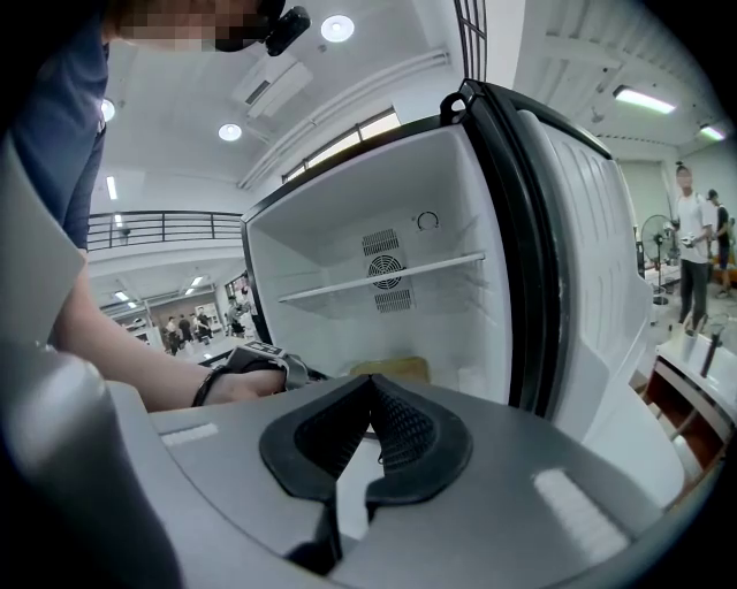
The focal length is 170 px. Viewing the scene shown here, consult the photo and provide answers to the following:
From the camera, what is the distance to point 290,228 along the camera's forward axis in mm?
331

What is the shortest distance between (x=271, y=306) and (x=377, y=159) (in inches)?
11.87

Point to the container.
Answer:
(392, 369)

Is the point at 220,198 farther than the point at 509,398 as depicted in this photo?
Yes

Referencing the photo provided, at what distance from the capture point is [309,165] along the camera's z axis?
3.60m

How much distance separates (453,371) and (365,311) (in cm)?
26.8

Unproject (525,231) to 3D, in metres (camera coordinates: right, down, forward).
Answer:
(0.138, -0.054, 0.121)

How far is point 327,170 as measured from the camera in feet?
0.67

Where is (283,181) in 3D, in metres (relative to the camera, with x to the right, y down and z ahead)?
(-2.377, -3.032, 3.988)

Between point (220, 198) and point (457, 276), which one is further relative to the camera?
point (220, 198)

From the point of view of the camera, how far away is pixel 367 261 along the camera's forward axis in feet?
1.40

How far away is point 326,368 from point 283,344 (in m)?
0.15

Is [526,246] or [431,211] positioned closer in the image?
[526,246]

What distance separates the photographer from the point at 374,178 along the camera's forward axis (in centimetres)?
23.6

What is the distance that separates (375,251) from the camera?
417 millimetres

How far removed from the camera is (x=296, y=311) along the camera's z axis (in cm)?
36.3

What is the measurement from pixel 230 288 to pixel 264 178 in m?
3.33

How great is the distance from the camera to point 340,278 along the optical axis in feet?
1.52
